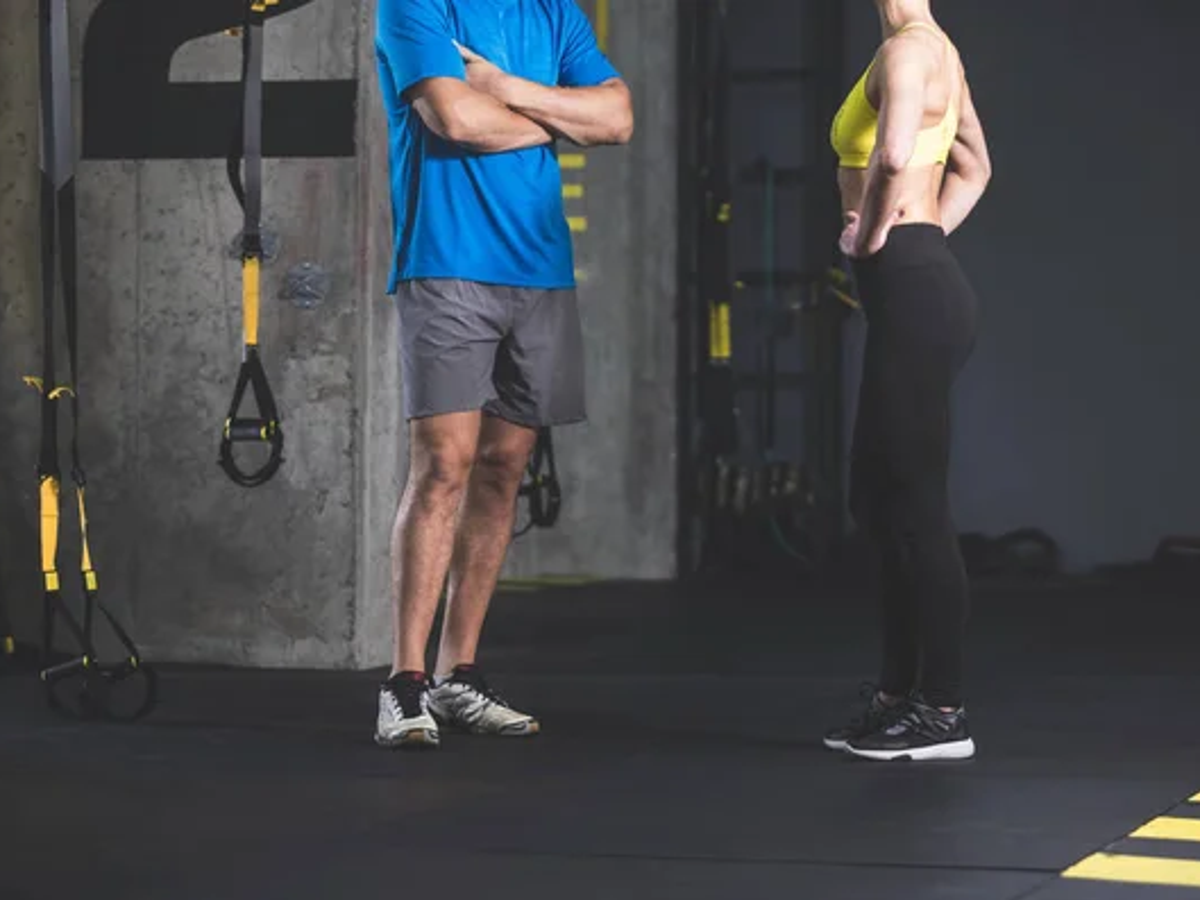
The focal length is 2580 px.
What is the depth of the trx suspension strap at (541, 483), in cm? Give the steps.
Endpoints: (547, 427), (535, 528)
Actual size ≈ 31.0 cm
Size in pixels = sqrt((547 - 535)^2 + (528 - 427)^2) = 102 px
Depth = focal length * actual size / size in pixels = 2580 * 31.0 / 102 = 784.1 cm
